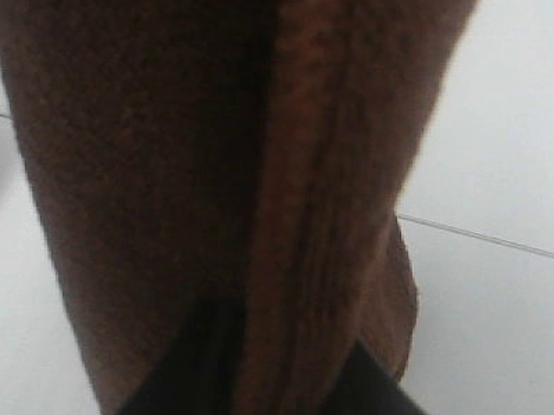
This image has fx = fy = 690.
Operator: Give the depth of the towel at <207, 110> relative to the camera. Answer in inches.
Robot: 4 inches.
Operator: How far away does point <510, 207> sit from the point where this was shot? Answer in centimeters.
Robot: Point <510, 207> sits about 45 centimeters away.
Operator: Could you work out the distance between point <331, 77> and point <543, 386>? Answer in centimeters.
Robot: They're about 37 centimeters apart.
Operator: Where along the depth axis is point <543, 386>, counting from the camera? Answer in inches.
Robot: It's about 16 inches away.
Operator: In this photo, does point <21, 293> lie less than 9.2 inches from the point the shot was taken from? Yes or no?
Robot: no
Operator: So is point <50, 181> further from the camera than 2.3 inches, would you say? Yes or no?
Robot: yes
